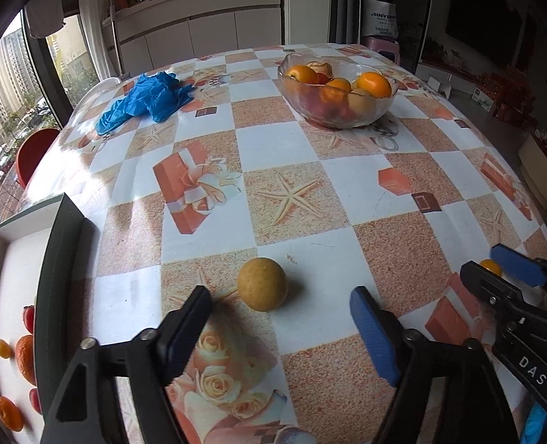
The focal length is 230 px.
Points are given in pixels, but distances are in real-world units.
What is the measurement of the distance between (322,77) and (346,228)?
16.7 cm

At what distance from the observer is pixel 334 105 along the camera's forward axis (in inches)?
6.68

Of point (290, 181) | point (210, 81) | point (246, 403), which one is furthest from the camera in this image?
point (210, 81)

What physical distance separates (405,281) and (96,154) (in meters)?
0.35

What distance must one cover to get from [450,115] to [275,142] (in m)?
0.28

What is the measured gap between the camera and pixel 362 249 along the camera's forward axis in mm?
132

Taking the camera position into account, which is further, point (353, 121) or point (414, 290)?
point (353, 121)

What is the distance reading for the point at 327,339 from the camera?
0.10 meters

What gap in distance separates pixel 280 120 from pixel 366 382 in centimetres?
23.0

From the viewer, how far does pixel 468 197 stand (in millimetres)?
153

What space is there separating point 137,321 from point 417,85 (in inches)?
18.85

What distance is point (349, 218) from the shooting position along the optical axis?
14.5 centimetres

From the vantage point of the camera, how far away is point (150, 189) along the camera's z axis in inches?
6.67

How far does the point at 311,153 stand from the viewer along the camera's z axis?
0.18 meters

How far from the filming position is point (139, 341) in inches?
2.47

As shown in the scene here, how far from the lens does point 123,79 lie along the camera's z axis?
88.0 cm

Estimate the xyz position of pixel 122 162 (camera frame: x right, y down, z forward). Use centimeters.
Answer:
(-16.1, -6.5, 19.7)

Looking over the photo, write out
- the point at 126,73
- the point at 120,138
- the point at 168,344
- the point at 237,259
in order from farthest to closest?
the point at 126,73
the point at 120,138
the point at 237,259
the point at 168,344

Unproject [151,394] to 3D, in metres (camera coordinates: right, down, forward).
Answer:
(-0.034, 0.047, 0.042)

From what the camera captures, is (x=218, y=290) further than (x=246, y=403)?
Yes

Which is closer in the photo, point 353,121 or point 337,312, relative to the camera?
point 337,312

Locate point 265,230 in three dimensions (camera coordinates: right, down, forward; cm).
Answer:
(-0.5, 0.6, 14.3)
